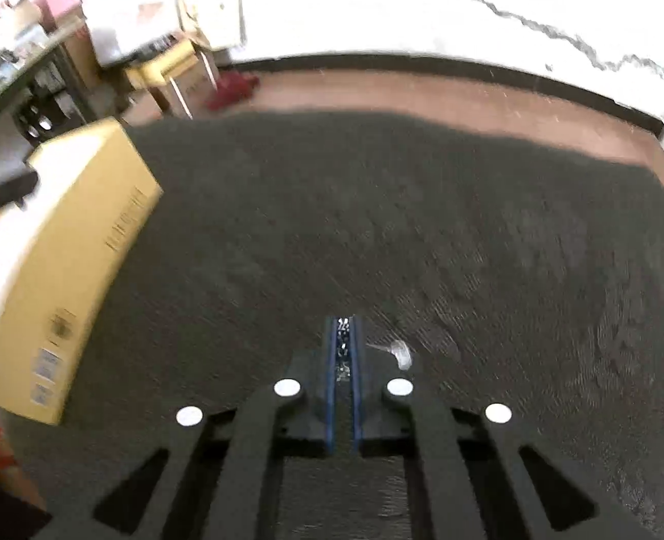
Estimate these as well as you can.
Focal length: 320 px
Depth-wise, point 368,424 or point 380,236: which comes first?
1) point 368,424 2) point 380,236
1
Depth-wise, point 187,163 or point 530,165: which comes first?
1) point 530,165 2) point 187,163
1
Depth-wise, point 227,32 or point 577,257: which comes first?
1) point 577,257 2) point 227,32
1
How far does point 195,14 lie from the point of view of this shot?
1) 103.9 centimetres 2) 164.7 centimetres 3) 261.0 centimetres 4) 65.6 centimetres
1
What distance is there between point 380,236 and point 577,257?
1) 17.9 centimetres 2) 31.4 centimetres
1
